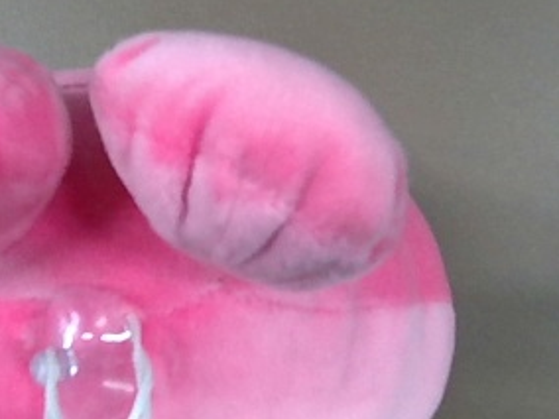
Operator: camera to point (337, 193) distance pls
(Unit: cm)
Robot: 11.0 cm.
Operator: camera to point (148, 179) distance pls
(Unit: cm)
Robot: 11.3 cm.
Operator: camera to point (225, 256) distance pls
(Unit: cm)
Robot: 11.9 cm.
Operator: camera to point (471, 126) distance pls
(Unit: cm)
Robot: 29.5 cm.
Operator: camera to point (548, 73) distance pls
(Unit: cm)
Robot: 29.5 cm.
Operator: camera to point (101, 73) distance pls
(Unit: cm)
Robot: 11.8 cm.
